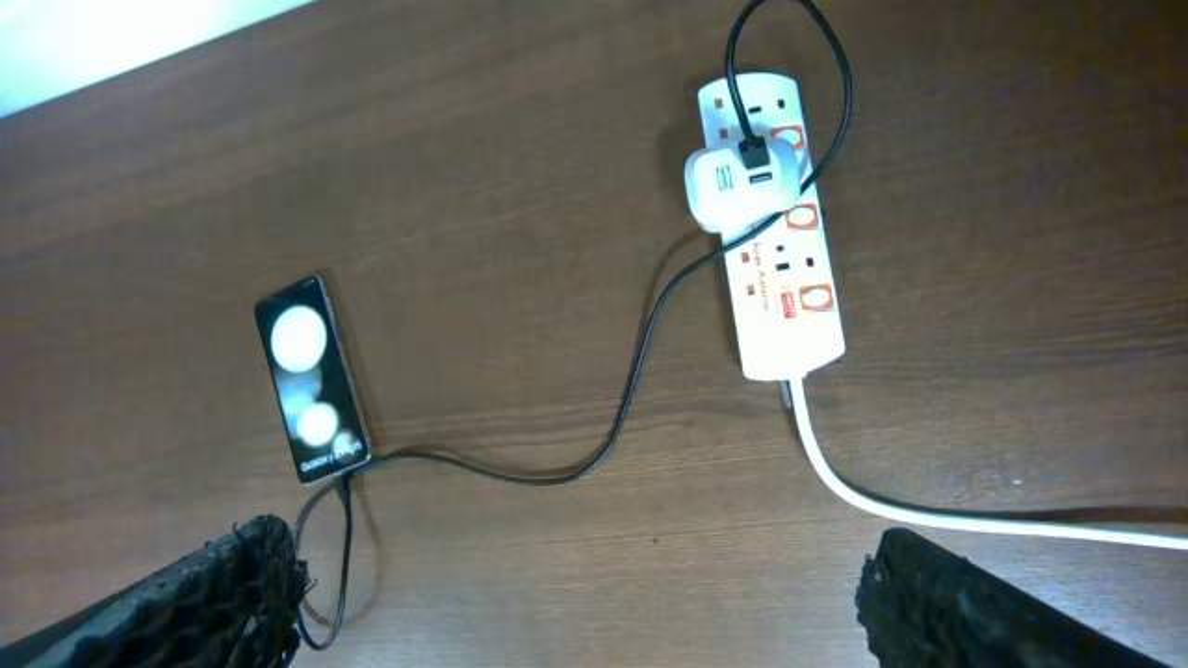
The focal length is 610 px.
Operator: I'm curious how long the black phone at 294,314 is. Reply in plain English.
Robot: Around 16.5 centimeters, longest side.
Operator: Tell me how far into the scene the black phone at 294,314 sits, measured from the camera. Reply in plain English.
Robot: Looks like 50.7 centimeters.
